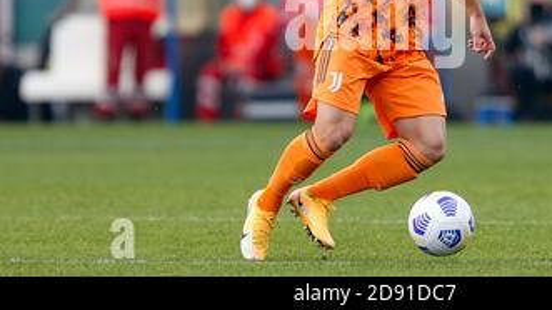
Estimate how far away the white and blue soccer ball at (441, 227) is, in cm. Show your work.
Endpoints: (407, 223), (475, 223)
True span ~ 27.6 cm
Span in the image = 475 - 407 = 68 px
Focal length ~ 1920 px
Distance from the camera = focal length * true span / span in the image = 1920 * 27.6 / 68 = 779.3 cm
